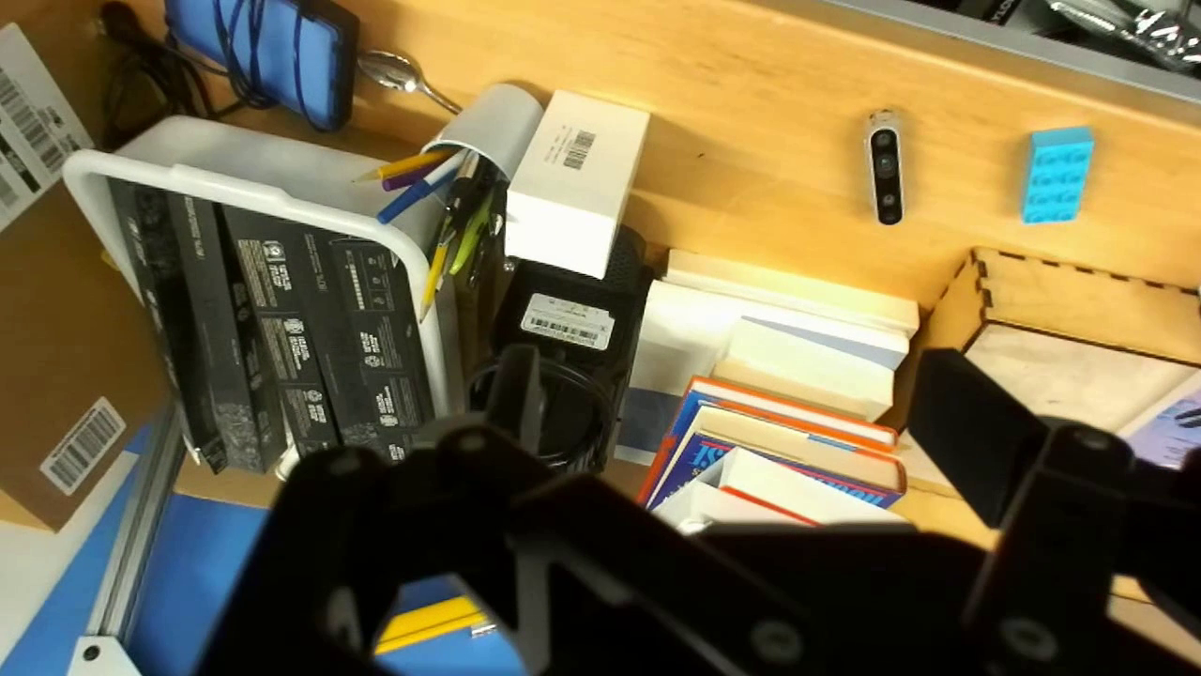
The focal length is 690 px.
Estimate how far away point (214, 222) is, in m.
0.484
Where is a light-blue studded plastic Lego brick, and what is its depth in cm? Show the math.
Location: (1061, 146)
Endpoints: (1052, 222), (1063, 129)
Size in pixels = √((1063 - 1052)² + (222 - 129)²) = 94 px
Actual size ≈ 6.7 cm
Distance = focal length · actual size / size in pixels = 690 · 6.7 / 94 = 49.2 cm
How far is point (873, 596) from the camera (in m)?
0.083
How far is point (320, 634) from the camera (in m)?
0.075
